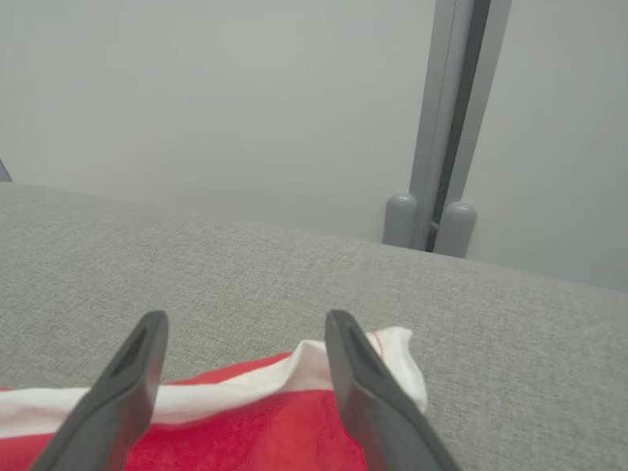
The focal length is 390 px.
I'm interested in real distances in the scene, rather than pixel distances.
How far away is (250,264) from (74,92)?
2.243 feet

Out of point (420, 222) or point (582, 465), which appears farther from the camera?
point (420, 222)

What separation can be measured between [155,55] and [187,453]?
2.043 feet

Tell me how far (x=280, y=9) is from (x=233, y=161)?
0.234 m

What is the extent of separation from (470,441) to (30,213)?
369 millimetres

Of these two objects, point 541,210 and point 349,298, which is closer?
point 349,298

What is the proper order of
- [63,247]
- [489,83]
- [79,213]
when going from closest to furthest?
[63,247] → [79,213] → [489,83]

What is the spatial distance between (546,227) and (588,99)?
0.510 feet

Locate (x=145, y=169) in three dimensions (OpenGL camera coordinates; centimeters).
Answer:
(-33.6, 13.4, -75.5)

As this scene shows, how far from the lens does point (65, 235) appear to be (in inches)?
11.16

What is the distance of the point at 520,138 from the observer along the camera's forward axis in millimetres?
503

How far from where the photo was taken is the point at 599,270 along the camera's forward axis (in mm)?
553

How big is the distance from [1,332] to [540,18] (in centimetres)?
52.9

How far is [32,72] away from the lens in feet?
2.343

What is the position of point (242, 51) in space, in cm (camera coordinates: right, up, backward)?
(-10.0, 25.0, -55.6)

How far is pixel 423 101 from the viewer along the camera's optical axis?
0.519m

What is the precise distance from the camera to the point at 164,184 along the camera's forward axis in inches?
29.82

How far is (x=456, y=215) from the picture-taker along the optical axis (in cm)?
57.1

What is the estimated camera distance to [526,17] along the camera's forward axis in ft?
1.446

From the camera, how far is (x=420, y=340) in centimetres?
19.3

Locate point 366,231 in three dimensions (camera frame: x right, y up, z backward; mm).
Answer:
(78, 6, -647)

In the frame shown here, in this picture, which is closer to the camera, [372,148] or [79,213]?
[79,213]

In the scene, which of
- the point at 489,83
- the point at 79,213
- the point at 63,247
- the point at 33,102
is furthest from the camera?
the point at 33,102
